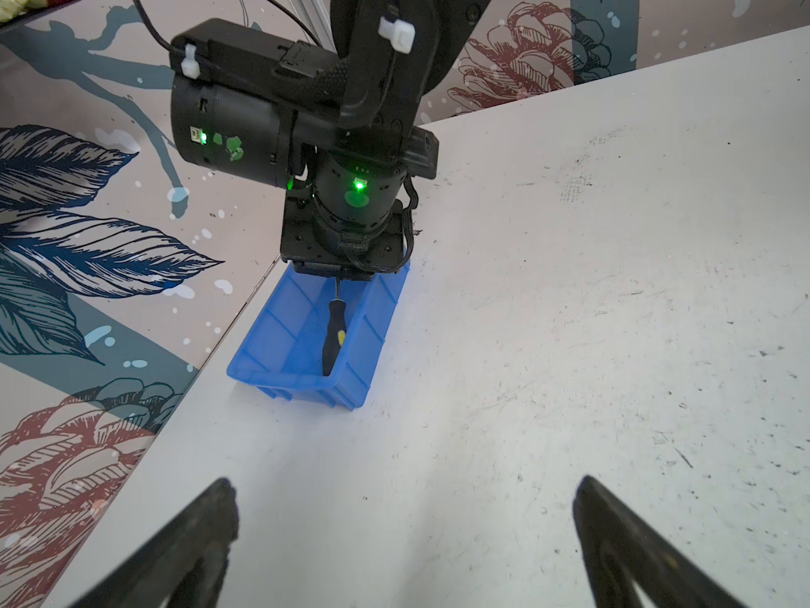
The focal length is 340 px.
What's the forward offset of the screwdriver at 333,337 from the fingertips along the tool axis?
The remaining forward travel before the fingers are even with the screwdriver at 333,337 is 21.3 cm.
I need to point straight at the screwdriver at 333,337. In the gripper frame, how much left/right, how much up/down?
In the tool frame, pointing the fingers straight at the screwdriver at 333,337 calls for a shift of 6.1 cm left and 8.9 cm down.
